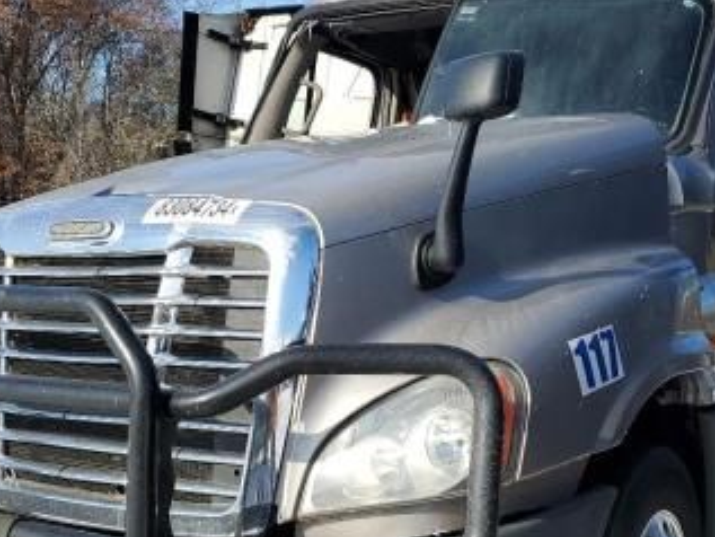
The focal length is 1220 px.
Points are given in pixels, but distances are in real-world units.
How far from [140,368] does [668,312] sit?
169cm

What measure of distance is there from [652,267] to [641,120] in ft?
2.16

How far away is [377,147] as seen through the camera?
3.92m

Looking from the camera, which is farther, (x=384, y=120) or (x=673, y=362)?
(x=384, y=120)

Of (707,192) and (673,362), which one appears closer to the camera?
(673,362)

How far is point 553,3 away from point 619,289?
5.50 feet

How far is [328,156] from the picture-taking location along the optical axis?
3728 millimetres

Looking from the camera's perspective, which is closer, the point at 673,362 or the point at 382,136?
the point at 673,362

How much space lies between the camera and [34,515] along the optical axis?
3201mm

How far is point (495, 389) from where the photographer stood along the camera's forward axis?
259 centimetres

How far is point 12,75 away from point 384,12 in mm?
33264

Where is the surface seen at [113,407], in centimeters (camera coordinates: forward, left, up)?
(274, 54, -31)

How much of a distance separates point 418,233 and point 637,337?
2.37ft

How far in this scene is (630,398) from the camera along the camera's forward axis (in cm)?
328

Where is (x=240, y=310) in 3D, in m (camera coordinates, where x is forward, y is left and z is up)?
(3.01, 0.29, -0.10)

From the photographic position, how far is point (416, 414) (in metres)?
2.82

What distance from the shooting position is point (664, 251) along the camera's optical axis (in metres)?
3.85

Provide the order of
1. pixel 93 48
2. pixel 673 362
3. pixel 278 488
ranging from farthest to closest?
pixel 93 48 > pixel 673 362 > pixel 278 488

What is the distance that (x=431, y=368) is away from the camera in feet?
8.62

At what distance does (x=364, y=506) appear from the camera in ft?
9.14

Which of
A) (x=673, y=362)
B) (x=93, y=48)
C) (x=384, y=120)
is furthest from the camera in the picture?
(x=93, y=48)

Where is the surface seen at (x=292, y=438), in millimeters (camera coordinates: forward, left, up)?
(2861, 153, -399)

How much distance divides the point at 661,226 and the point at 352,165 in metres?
1.09
